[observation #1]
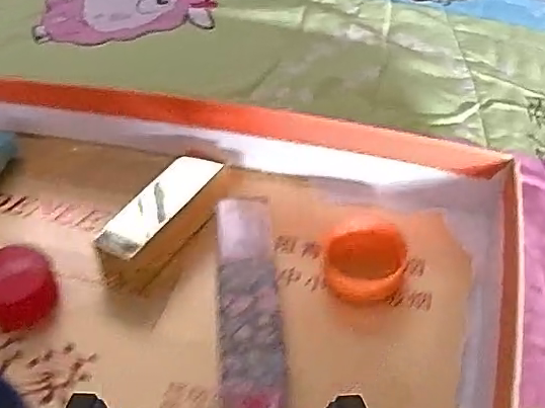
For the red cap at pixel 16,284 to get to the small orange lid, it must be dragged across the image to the right.
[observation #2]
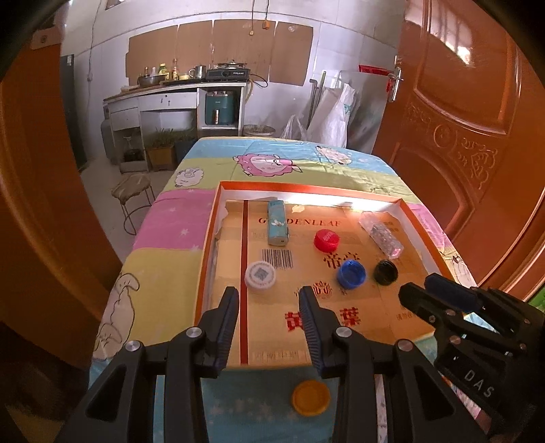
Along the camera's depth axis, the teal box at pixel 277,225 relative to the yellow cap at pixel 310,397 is farther.
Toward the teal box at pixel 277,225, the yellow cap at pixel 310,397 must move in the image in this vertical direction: up.
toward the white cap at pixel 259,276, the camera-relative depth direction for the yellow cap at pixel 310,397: farther
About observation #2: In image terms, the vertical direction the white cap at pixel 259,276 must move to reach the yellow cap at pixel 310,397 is down.
